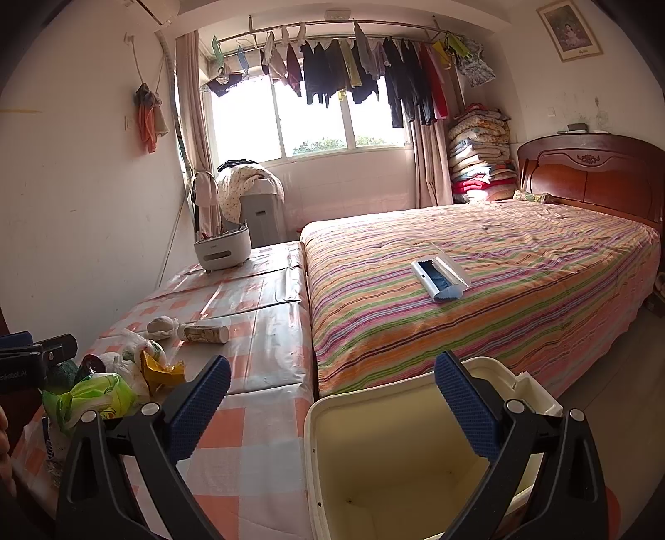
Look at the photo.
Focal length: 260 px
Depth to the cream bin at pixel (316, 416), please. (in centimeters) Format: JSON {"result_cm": 22.4}
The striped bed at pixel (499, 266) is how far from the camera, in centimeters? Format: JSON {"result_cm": 47.5}
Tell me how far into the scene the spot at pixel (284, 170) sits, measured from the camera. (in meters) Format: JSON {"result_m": 2.576}
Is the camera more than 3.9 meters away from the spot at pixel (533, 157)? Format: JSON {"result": false}
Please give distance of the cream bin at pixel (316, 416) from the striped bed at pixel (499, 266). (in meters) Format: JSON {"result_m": 0.485}
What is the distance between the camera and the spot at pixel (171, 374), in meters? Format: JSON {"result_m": 0.262}
